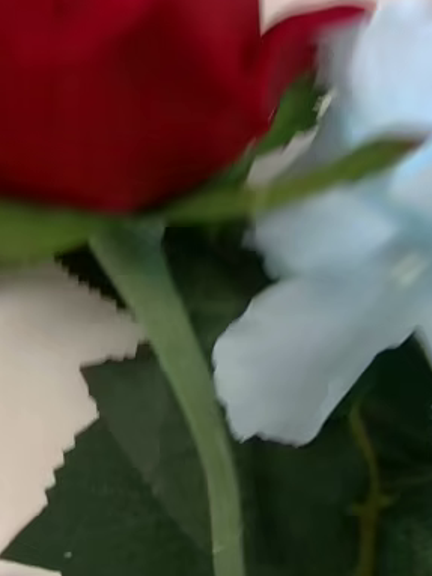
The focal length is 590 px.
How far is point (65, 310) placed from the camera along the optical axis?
0.118 m

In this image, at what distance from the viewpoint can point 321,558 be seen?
106 millimetres

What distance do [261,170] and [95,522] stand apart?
0.261 feet

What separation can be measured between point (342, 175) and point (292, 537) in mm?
68

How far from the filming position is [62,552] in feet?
0.374

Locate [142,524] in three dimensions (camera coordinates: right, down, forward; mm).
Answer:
(-15, 47, 115)

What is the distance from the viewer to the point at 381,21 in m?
0.080

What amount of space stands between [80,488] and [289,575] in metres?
0.044

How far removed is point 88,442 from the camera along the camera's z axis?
0.116m

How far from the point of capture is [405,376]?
0.366 feet

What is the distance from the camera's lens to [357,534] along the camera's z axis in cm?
10.7

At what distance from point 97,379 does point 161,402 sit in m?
0.014

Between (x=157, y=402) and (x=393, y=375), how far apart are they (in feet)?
0.150

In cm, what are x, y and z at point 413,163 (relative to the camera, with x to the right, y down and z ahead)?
(2.4, -1.5, 7.4)

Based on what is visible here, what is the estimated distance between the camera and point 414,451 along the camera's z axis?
0.360 ft

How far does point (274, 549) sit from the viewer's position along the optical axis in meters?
0.107

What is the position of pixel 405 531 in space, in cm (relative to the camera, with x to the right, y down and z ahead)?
(3.4, 4.4, 10.2)

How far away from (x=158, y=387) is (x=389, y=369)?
0.045 meters
